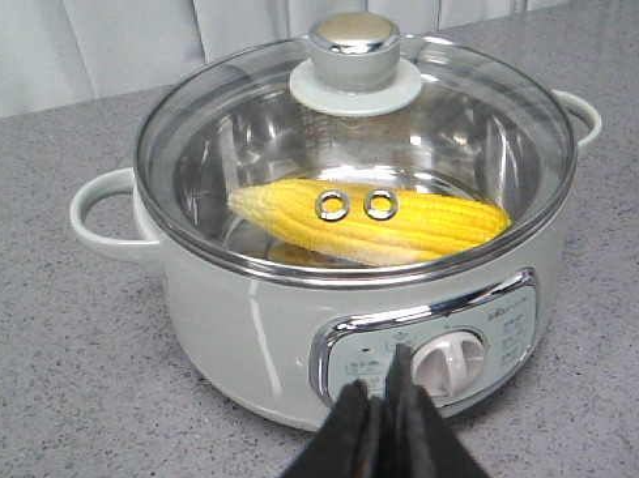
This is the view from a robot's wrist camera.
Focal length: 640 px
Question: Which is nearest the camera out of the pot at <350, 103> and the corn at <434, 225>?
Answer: the pot

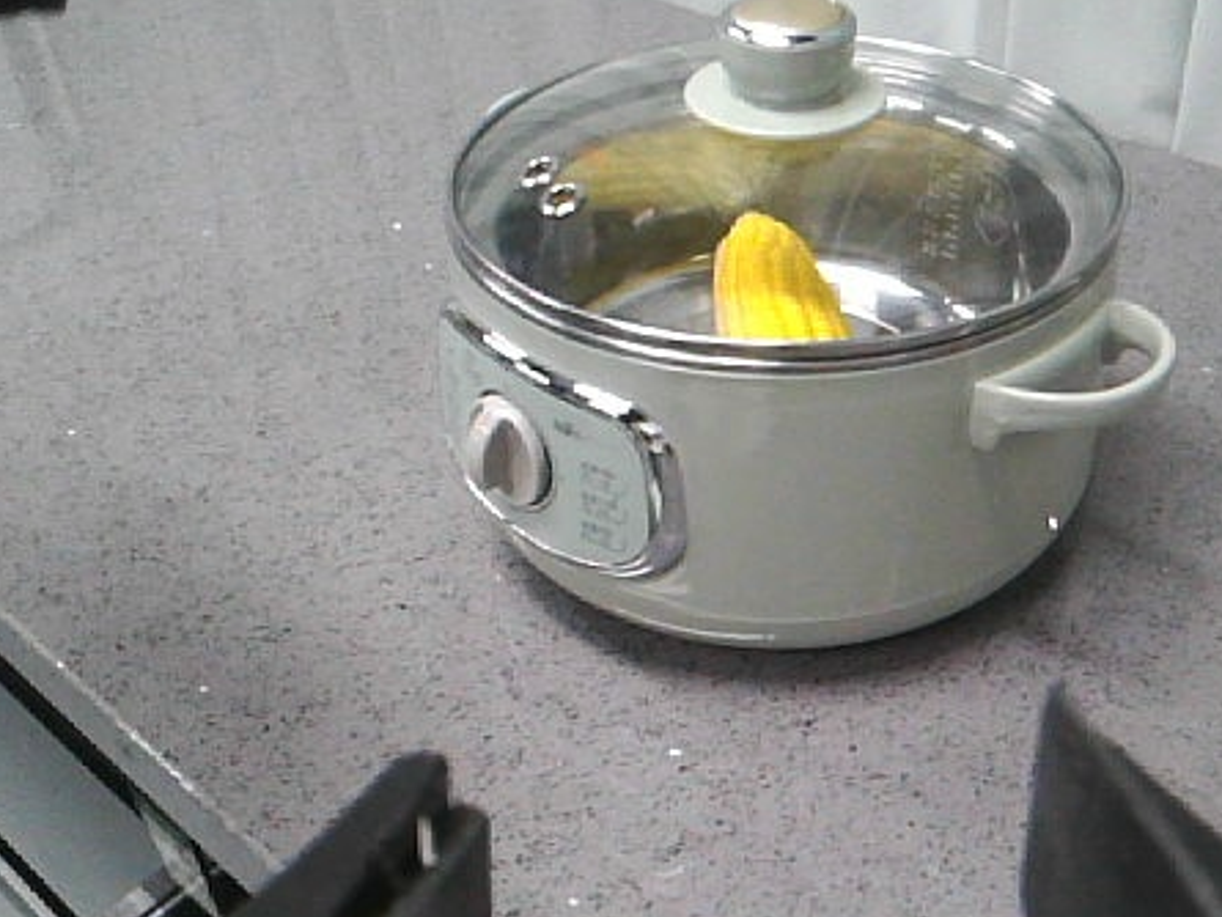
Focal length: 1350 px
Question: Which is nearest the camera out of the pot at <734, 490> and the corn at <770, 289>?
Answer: the pot

